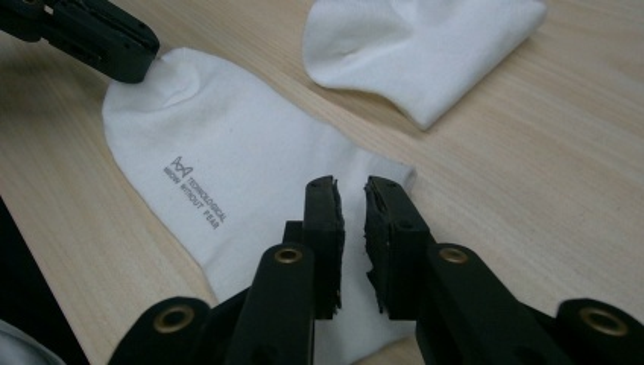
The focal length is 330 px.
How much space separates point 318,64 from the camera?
16.3 centimetres

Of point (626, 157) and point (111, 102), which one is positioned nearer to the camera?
point (626, 157)

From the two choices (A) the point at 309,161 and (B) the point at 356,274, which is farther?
(A) the point at 309,161

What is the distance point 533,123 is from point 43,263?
222 millimetres

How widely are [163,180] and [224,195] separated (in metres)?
0.032

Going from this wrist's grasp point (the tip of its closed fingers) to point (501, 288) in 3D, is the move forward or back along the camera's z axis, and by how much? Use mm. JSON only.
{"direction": "back", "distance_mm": 53}

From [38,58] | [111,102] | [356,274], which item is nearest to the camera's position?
[356,274]

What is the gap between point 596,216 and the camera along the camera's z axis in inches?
4.77

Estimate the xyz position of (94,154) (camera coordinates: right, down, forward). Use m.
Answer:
(-0.116, -0.014, 0.168)

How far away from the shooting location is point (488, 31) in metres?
0.146

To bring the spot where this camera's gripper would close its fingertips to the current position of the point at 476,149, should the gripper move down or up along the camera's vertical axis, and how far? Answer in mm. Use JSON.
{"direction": "up", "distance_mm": 20}

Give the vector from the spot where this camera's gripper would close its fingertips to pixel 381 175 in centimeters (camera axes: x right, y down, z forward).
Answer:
(1.7, -0.9, 2.7)

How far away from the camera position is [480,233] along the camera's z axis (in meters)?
0.124

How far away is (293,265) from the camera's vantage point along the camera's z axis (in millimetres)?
67

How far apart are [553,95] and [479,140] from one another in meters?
0.042

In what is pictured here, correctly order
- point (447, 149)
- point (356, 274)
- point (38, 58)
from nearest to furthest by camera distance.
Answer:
point (356, 274)
point (447, 149)
point (38, 58)

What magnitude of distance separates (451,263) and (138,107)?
0.552 feet

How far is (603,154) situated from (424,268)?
0.113 metres

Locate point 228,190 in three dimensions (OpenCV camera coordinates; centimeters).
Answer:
(-4.1, 0.4, 14.7)

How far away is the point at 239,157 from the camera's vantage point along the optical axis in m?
0.154

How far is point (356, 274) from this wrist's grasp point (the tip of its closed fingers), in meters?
0.029

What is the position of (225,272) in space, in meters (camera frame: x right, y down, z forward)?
(-0.038, 0.036, 0.130)

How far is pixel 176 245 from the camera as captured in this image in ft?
0.454

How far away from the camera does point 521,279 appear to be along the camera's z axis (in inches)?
4.53

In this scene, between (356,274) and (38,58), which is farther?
(38,58)

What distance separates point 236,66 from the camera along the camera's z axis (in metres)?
0.180

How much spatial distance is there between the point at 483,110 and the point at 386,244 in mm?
104
